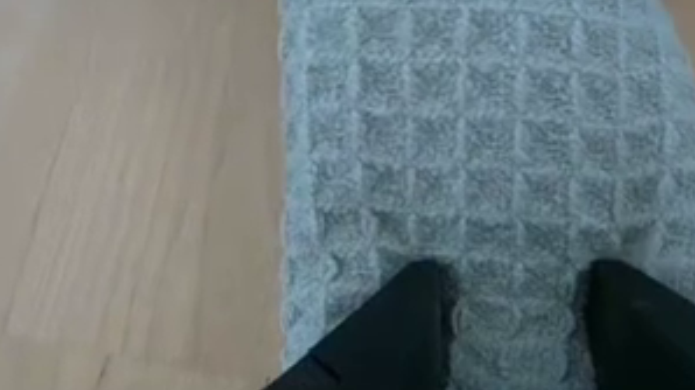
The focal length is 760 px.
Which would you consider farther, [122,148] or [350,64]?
[122,148]

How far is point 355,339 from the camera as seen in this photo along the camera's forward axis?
8.0cm

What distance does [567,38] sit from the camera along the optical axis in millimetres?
104

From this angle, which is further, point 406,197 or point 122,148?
point 122,148

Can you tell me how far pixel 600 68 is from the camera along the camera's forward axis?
0.337ft

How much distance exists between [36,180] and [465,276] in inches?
3.38

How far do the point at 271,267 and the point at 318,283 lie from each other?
2.6 centimetres

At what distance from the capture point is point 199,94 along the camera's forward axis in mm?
143

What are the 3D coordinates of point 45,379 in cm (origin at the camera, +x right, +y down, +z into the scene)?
(-5.0, 3.1, 13.4)

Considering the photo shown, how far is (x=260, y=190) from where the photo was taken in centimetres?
13.4

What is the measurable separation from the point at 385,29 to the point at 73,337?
0.076 meters

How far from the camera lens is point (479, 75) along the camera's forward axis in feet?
0.341

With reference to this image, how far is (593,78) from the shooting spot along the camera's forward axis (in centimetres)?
10.2

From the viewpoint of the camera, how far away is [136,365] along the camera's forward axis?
13.1 cm

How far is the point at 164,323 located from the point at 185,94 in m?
0.042

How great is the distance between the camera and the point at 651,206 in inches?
3.91

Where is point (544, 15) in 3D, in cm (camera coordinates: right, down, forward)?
(2.8, -2.6, 10.4)

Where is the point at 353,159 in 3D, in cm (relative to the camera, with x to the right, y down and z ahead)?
(0.1, -0.5, 10.6)

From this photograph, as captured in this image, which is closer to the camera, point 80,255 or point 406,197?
point 406,197

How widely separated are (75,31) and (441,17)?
0.081 meters
